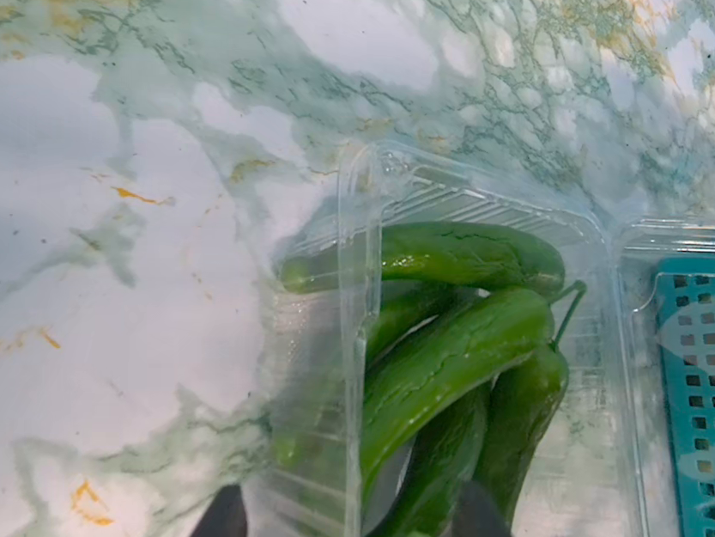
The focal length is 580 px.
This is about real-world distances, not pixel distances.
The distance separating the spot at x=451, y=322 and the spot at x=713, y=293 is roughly 24 cm.
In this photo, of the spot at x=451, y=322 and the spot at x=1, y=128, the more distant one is the spot at x=451, y=322.
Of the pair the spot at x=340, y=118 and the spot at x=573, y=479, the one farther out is the spot at x=573, y=479.
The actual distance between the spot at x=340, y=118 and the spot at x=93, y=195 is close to 10 cm.
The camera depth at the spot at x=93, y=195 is 15 cm.
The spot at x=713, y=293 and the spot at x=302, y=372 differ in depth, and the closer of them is the spot at x=302, y=372.
